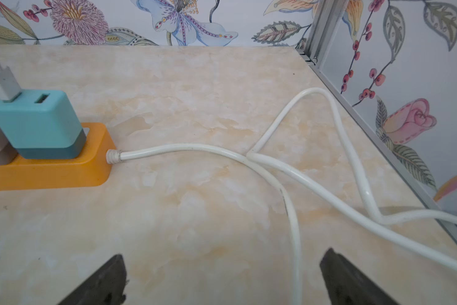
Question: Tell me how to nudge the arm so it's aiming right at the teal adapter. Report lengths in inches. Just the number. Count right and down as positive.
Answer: [-5.4, -1.6]

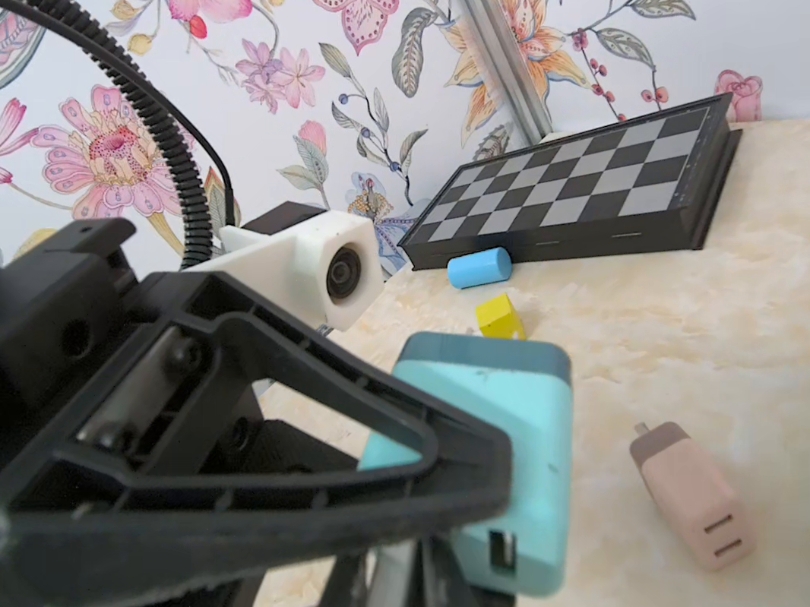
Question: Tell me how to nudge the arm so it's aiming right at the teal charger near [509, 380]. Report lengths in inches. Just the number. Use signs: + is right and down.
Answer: [+1.0, -0.8]

